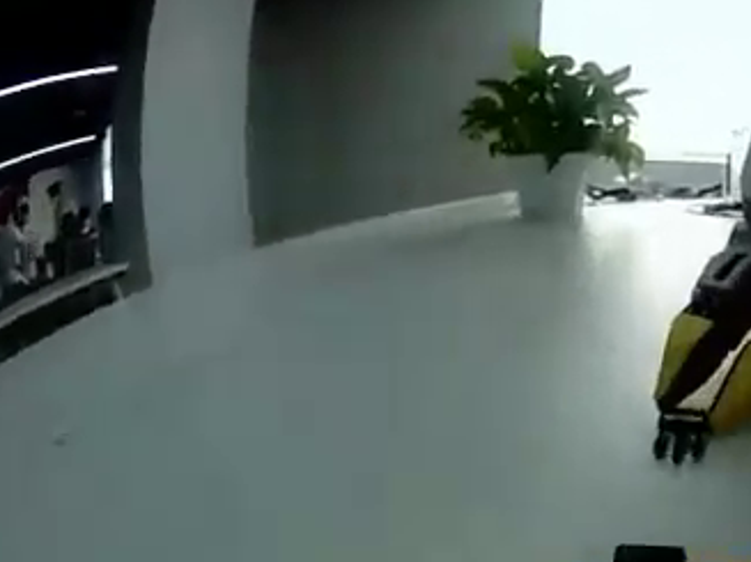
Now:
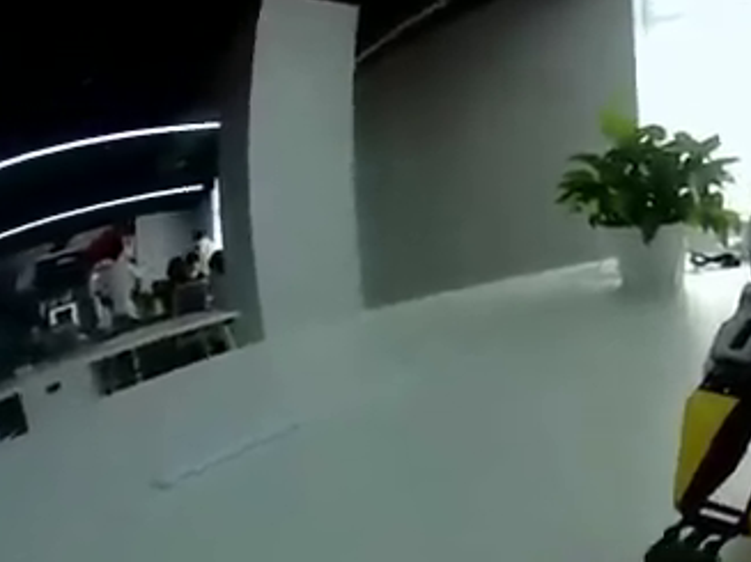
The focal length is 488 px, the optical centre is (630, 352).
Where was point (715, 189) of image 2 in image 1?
[620, 120]
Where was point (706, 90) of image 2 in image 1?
[619, 27]
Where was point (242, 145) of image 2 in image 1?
[137, 87]
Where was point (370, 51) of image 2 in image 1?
out of view
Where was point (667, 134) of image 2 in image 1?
[575, 63]
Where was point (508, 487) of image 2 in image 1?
[443, 411]
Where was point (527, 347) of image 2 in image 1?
[435, 274]
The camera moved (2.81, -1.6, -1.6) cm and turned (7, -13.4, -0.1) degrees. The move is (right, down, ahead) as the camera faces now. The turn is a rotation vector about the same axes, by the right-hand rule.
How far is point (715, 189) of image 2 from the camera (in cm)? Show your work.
Match in image 1: (620, 120)
Lens distortion: too large to triangulate
Estimated depth ≈ 90.8 cm
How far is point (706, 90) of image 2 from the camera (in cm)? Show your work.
Match in image 1: (619, 27)
Lens distortion: too large to triangulate
Estimated depth ≈ 216.4 cm
